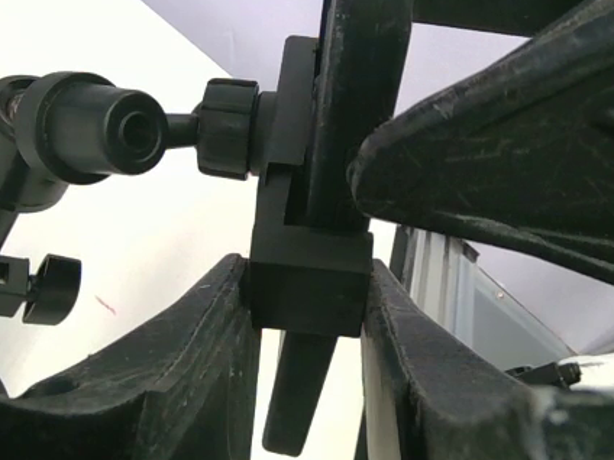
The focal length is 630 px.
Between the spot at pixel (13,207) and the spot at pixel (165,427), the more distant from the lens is the spot at pixel (13,207).
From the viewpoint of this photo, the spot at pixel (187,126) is 6.3 inches away.
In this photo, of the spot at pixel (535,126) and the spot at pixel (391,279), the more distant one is the spot at pixel (391,279).
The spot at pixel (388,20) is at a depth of 4.1 inches.
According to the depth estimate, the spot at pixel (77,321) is 15.1 inches from the camera.
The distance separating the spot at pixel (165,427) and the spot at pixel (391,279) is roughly 2.5 inches.
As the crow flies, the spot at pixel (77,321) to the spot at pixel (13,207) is 9.4 inches.
